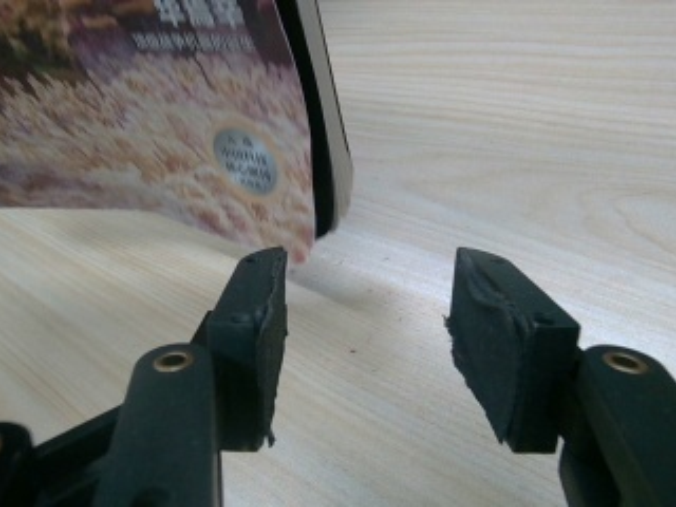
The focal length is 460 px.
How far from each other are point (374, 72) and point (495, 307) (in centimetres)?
24.1

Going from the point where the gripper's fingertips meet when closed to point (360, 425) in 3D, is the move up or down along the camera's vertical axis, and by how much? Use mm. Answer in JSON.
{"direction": "down", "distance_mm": 52}

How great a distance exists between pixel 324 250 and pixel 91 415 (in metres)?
0.119

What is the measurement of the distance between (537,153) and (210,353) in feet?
0.617

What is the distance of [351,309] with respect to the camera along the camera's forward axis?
185mm

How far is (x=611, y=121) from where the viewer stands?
210 mm

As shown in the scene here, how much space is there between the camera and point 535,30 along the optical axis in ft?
0.880

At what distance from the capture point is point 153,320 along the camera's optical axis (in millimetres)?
209

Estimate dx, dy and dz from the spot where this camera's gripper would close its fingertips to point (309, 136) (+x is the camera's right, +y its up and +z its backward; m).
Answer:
(-0.015, 0.040, -0.018)

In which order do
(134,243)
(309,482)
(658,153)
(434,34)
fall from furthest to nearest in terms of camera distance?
(434,34) → (134,243) → (658,153) → (309,482)

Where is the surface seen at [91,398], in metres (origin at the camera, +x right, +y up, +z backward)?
(-0.104, -0.061, -0.191)

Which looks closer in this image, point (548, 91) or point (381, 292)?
point (381, 292)

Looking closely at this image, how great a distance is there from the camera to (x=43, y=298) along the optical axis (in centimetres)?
23.7

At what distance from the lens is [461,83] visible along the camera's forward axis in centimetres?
25.5

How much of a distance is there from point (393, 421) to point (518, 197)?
0.108 m

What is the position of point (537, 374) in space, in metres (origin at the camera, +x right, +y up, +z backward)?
(0.030, -0.019, -0.071)

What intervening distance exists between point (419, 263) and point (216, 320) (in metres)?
0.130

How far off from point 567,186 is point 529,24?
136 mm

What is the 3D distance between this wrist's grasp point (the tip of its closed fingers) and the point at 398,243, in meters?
0.089

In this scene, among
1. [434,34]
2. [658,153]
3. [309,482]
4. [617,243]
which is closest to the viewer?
[309,482]

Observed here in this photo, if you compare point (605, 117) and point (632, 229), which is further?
point (605, 117)

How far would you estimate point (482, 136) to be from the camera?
0.740ft

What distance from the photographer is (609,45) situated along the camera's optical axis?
0.243m

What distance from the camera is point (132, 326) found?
0.210 meters

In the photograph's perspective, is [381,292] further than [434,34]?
No

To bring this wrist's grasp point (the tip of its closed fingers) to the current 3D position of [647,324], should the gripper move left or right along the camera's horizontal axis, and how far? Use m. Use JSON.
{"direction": "right", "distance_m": 0.095}

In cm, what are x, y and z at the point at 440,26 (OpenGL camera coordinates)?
(6.6, 14.7, -29.8)
